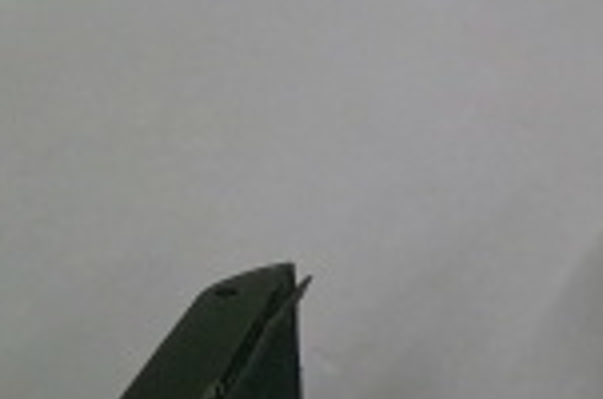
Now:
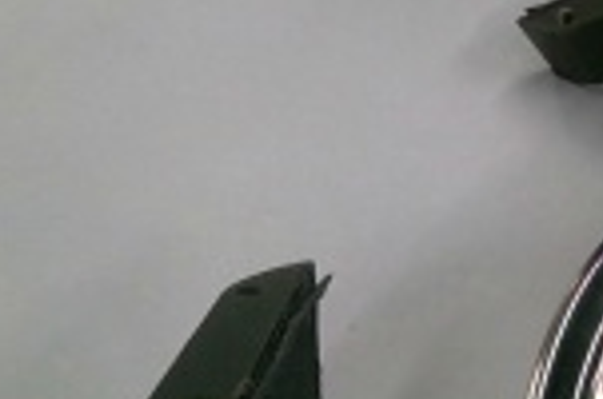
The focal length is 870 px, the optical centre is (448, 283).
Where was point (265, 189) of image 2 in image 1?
[513, 107]
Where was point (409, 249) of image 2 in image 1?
out of view
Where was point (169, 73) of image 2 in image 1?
out of view
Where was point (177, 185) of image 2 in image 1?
[433, 99]
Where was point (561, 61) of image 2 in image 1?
out of view
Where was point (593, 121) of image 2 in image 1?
out of view
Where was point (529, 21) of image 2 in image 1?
out of view
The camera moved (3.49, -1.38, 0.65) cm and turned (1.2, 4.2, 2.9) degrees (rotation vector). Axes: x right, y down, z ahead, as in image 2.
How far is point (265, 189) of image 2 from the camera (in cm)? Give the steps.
In image 1: (513, 107)
Lens distortion: small
Without the rotation = (513, 107) rotated by (-1.2, -4.2, -2.9) degrees = (441, 125)
Disparity in x = 441 − 265 = 176 px
Pixels from centre = 441 − 448 = -7 px
Depth = (focal length × move right − pixels from centre × move ahead) ÷ disparity = (870 × 3.49 − (-7) × 0.65) ÷ 176 = (3036.3 − (-4.55)) ÷ 176 = 3040.85 ÷ 176 = 17.3 cm
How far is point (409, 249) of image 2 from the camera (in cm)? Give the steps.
In image 1: out of view, so can't triangulate
Depth by eye ≈ 17.4 cm
